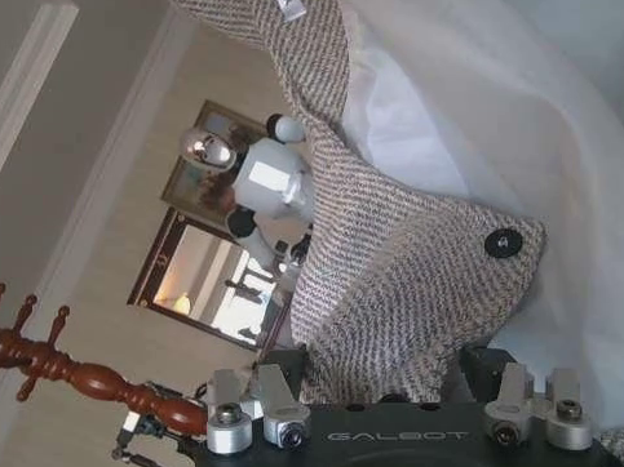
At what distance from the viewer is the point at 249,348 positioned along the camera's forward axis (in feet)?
11.913

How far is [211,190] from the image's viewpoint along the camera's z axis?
3.765m

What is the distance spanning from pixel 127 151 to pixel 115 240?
651 millimetres

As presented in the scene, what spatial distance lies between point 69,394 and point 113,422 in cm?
35.8

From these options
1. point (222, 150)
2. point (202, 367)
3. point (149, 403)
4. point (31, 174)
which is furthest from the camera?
point (202, 367)

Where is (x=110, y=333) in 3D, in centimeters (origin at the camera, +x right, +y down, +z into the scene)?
(-140.9, 70.6, 368.0)

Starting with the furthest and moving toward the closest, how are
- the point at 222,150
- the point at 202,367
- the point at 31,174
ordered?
the point at 202,367
the point at 31,174
the point at 222,150

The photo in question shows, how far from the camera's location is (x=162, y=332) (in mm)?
3666

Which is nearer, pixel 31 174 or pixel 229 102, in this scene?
pixel 31 174

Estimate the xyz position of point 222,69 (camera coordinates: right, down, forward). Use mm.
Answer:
(-654, -1223, 3860)

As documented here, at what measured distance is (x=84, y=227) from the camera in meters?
3.756

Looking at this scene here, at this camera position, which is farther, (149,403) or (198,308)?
(198,308)

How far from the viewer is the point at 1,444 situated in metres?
3.645

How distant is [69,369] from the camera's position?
1.322 m

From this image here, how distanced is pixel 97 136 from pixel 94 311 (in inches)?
48.17

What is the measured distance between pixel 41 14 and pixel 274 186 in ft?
6.035

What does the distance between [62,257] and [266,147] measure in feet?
7.988

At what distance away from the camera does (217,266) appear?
12.107 ft

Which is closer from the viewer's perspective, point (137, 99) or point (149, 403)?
point (149, 403)

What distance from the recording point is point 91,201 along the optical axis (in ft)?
12.369

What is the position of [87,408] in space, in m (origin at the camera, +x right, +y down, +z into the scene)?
(-1.561, 1.224, 3.646)

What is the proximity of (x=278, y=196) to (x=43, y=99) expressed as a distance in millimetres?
1742

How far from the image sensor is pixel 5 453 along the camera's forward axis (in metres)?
3.640
